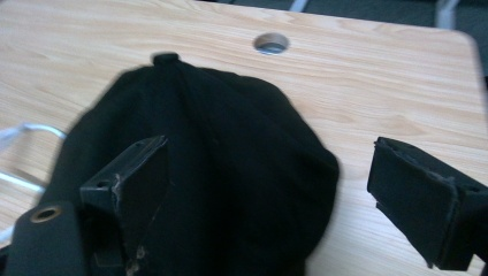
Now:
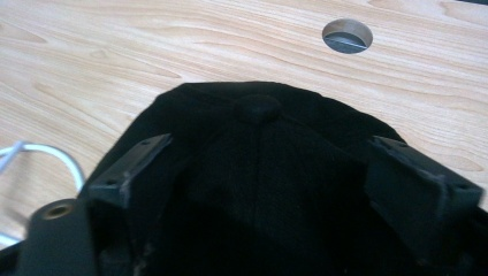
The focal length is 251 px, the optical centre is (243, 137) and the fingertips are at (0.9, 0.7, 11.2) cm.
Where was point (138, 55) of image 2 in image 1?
[118, 63]
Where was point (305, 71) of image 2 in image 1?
[238, 68]
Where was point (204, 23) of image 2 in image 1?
[168, 40]
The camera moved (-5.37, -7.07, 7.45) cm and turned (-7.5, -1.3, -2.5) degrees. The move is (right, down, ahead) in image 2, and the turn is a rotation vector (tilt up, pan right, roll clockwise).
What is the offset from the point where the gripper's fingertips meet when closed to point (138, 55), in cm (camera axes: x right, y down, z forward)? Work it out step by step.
Same point in image 1: (118, 63)
Lens distortion: small
Without the rotation = (118, 63) rotated by (7.5, 1.3, 2.5) degrees = (123, 21)
Parallax in y = 21 - 55 = -34 px
Pixels from centre = 21 - 137 = -116 px
Depth = (focal length * move down - pixels from centre * move ahead) / parallax = (251 * (-7.07) - (-116) * 7.45) / (-34) = (-1774.57 - (-864.2)) / (-34) = -910.37 / (-34) = 26.8 cm
Right of the camera = (x - centre x) * depth / focal length = (138 - 243) * 26.8 / 251 = -11.2 cm
Down from the camera = (y - centre y) * depth / focal length = (55 - 137) * 26.8 / 251 = -8.8 cm
From the fingertips = (right, down, depth) - fingertips = (-11.2, -8.8, 26.8) - (0.9, 0.7, 11.2) = (-12.1, -9.5, 15.6) cm
If I closed now, would that point be between the fingertips? no
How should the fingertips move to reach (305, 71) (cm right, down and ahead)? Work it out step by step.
Same point in image 1: (238, 68)
Lens distortion: small
Without the rotation = (238, 68) rotated by (7.5, 1.3, 2.5) degrees = (247, 31)
Parallax in x = 247 - 305 = -58 px
Pixels from centre = 247 - 243 = 4 px
Depth = (focal length * move right - pixels from centre * move ahead) / parallax = (251 * (-5.37) - 4 * 7.45) / (-58) = (-1347.87 - 29.8) / (-58) = -1377.67 / (-58) = 23.8 cm
Right of the camera = (x - centre x) * depth / focal length = (305 - 243) * 23.8 / 251 = 5.9 cm
Down from the camera = (y - centre y) * depth / focal length = (71 - 137) * 23.8 / 251 = -6.3 cm
From the fingertips = (right, down, depth) - fingertips = (5.9, -6.3, 23.8) - (0.9, 0.7, 11.2) = (5.0, -7.0, 12.6) cm
If I closed now, would that point be between the fingertips? no
